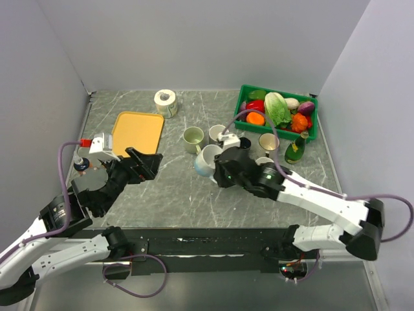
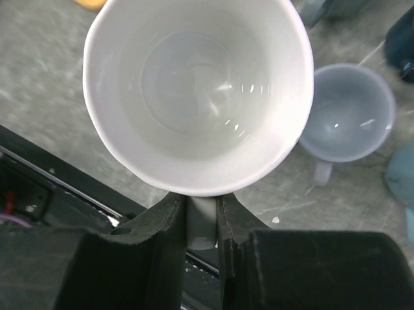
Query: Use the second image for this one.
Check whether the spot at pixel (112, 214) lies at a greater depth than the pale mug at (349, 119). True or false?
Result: true
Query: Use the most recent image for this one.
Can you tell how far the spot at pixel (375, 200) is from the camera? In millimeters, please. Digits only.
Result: 304
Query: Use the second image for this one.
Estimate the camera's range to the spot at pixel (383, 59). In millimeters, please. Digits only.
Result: 298
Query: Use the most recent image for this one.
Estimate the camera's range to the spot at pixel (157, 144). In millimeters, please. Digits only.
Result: 117
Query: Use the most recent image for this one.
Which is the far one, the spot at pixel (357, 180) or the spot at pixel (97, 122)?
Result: spot at pixel (357, 180)
